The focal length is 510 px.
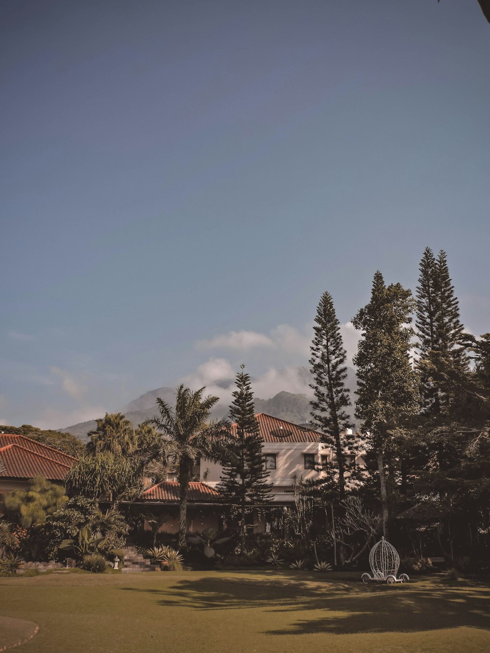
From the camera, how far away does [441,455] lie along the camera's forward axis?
27.8 m

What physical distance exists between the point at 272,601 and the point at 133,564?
10341 millimetres

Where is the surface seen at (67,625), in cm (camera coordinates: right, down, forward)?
(-385, 651, 1119)

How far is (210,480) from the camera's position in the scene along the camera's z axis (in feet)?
122

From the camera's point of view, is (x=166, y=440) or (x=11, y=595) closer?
(x=11, y=595)

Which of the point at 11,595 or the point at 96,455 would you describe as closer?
the point at 11,595

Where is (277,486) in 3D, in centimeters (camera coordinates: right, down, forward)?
(234, 1150, 3694)

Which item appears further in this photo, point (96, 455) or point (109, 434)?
point (109, 434)

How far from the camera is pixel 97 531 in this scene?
23297 millimetres

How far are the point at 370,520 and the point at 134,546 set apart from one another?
11897 mm

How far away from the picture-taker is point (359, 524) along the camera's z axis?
2677cm

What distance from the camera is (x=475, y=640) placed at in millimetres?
9305

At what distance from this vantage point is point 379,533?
26.2 m

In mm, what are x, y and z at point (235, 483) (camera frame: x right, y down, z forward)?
(-516, 8920, 29281)

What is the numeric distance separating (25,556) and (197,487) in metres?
12.0

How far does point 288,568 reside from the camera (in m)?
24.1

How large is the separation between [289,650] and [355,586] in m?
10.4

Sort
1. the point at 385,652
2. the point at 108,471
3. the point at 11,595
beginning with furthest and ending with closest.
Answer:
the point at 108,471 > the point at 11,595 > the point at 385,652

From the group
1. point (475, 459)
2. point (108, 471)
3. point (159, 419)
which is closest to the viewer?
point (475, 459)

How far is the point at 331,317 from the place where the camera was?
32.7 meters

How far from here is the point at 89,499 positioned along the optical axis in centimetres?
2341

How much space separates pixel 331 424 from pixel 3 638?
23.2 metres

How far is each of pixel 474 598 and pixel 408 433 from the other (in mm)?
7357
